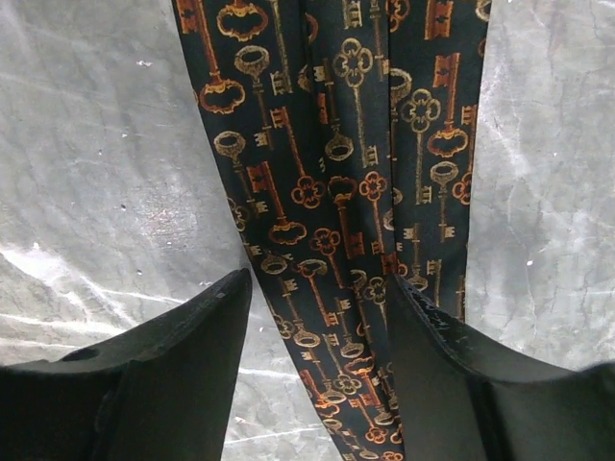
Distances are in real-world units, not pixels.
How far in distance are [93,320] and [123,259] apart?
3.2 centimetres

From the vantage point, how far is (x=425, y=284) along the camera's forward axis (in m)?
0.151

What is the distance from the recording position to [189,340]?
0.288ft

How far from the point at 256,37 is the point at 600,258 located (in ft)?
0.486

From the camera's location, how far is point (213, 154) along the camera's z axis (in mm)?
129

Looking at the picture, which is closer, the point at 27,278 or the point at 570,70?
the point at 570,70

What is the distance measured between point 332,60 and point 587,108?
0.083m

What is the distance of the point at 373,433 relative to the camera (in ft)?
0.606

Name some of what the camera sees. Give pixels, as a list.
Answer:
- tie [332,192]

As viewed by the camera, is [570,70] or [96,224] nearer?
[570,70]

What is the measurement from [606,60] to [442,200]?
64 mm

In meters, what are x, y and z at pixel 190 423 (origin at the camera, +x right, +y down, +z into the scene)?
(-0.025, 0.041, 0.089)

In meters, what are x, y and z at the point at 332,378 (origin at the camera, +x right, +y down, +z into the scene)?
(0.010, 0.061, 0.170)

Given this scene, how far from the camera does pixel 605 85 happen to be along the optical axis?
123 millimetres

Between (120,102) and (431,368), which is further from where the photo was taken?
(120,102)

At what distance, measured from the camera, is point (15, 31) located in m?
0.116

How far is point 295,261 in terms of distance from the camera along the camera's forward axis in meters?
0.145

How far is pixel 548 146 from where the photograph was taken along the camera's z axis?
13.2 centimetres
